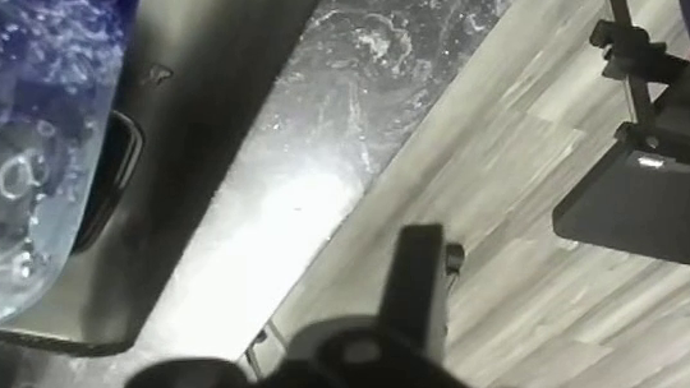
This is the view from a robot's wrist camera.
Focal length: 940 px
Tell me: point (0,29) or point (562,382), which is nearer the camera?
point (0,29)
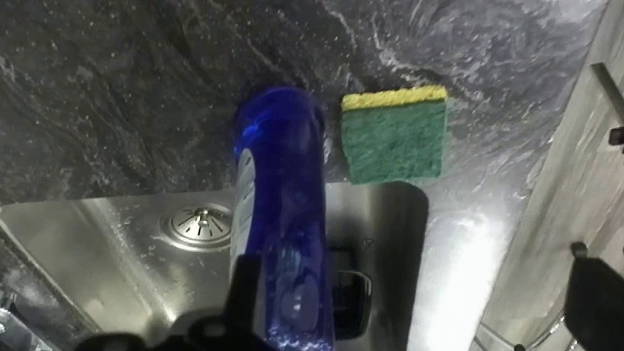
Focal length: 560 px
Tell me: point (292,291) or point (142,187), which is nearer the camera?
point (292,291)
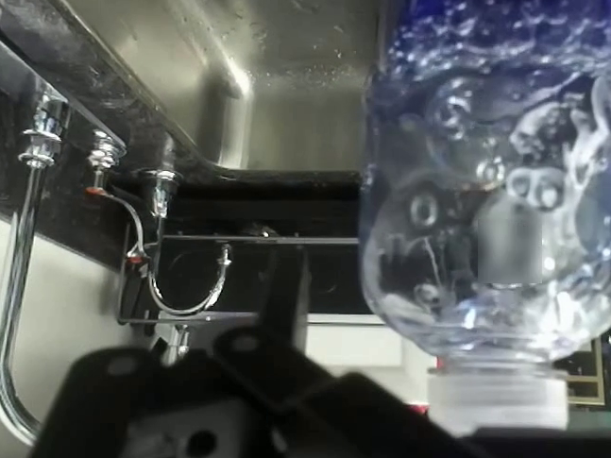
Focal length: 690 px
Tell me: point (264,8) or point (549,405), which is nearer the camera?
point (549,405)
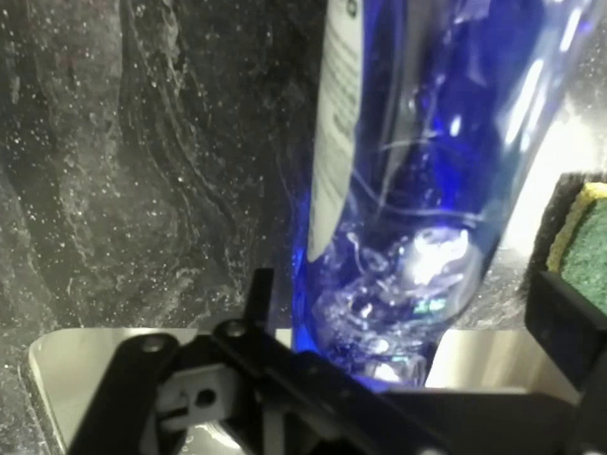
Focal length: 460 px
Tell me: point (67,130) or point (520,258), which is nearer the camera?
point (67,130)
